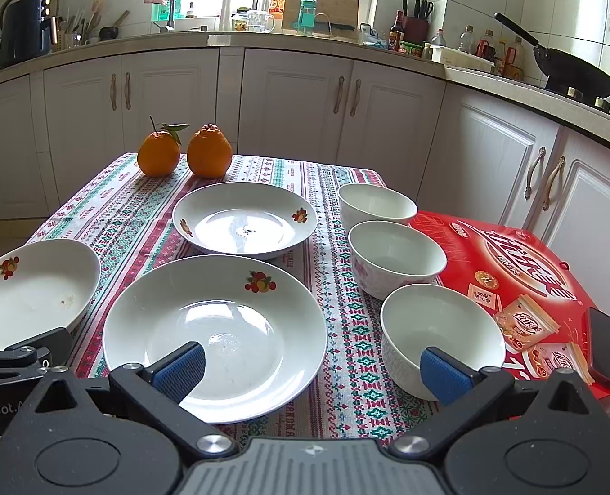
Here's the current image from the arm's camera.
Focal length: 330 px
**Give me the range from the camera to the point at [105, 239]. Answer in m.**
I'd estimate 0.39m.

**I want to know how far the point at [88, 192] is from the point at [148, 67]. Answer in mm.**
I get 776mm.

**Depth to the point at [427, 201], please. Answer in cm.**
It's 132cm away.

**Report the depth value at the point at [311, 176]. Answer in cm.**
It's about 64cm away.

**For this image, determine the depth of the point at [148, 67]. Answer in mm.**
995mm.

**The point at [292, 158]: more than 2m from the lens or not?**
No.

